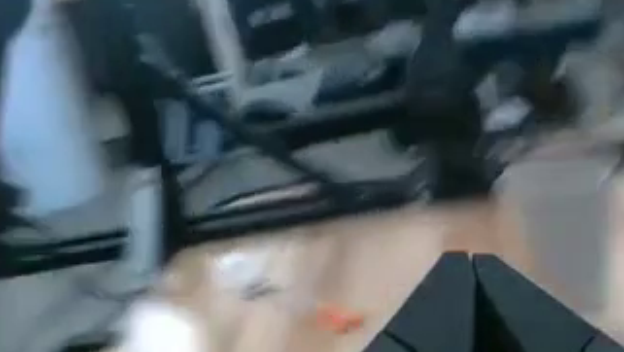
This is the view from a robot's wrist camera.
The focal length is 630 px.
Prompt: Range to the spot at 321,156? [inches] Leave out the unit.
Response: 44.2

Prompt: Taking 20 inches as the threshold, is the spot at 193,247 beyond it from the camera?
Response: Yes

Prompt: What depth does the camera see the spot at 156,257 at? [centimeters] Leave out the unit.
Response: 78.1

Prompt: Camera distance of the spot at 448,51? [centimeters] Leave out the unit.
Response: 72.4

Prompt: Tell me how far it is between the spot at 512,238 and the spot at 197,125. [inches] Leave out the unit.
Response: 16.4

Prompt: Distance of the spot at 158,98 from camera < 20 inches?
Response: No

